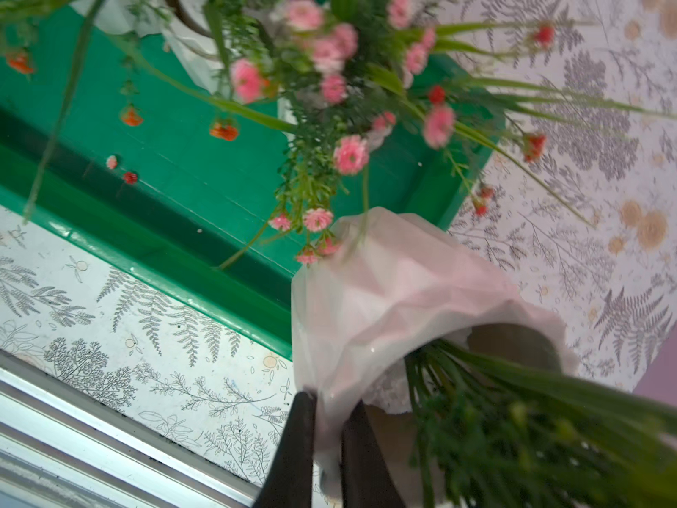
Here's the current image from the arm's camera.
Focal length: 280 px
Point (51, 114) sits 21.4 cm from the camera.
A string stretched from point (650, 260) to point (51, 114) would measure 64.6 cm.
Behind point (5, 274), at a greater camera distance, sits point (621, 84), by 11.2 cm.
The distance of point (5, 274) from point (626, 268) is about 64.1 cm.
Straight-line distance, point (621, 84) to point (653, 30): 6.7 cm.
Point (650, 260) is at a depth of 37.3 cm.
